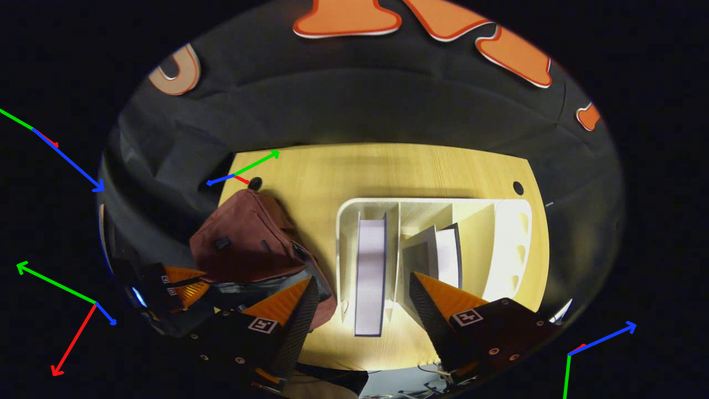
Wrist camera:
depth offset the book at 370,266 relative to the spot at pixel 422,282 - 4.6 cm
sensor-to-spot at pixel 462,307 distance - 7.4 cm
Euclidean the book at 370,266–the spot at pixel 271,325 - 12.0 cm
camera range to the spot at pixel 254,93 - 22.7 cm
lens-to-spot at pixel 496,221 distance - 24.1 cm
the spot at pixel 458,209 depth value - 27.1 cm
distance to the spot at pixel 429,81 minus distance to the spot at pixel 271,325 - 13.6 cm
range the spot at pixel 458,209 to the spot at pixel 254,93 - 44.0 cm
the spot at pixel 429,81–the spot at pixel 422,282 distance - 30.7 cm
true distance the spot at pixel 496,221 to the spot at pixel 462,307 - 25.1 cm
